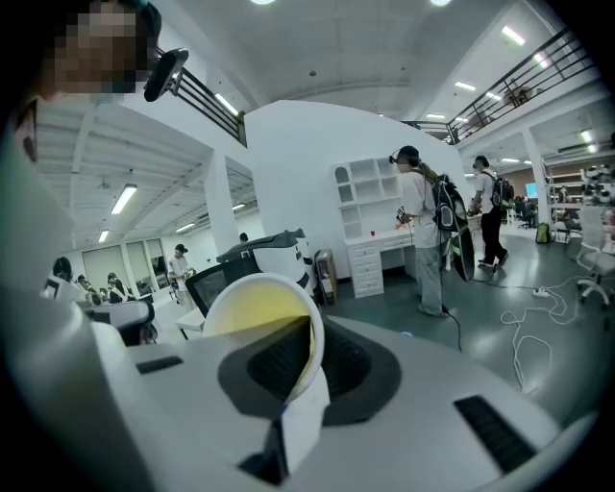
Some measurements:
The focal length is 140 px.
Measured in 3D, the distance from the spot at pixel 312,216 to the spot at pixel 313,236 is 0.32 m.
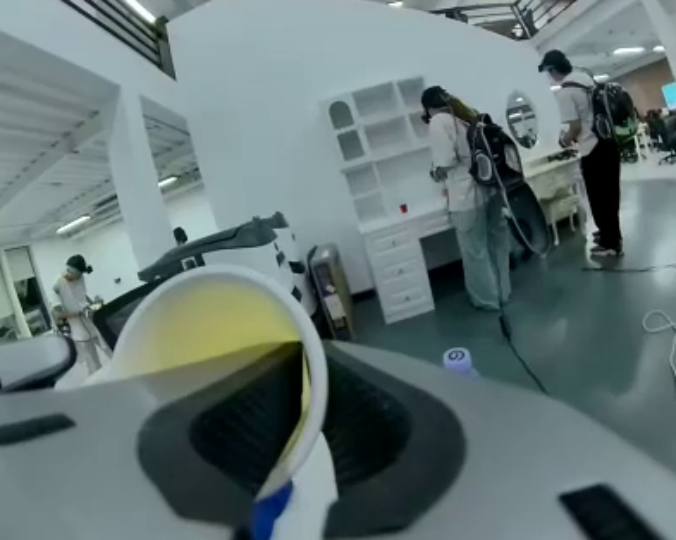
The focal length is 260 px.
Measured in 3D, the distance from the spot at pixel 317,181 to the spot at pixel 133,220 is 1.53 m.
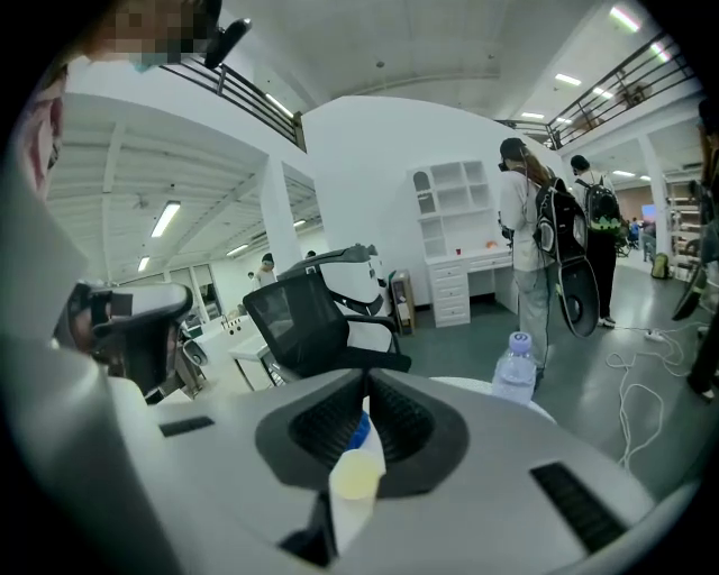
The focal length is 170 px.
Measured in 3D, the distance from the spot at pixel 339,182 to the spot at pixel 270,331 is 2.23 m.
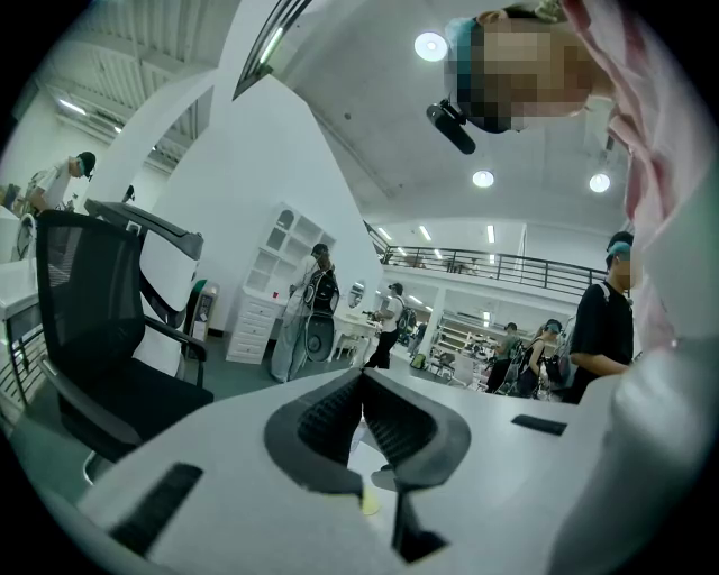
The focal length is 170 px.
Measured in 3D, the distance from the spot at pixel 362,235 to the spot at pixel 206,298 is 2.63 m.
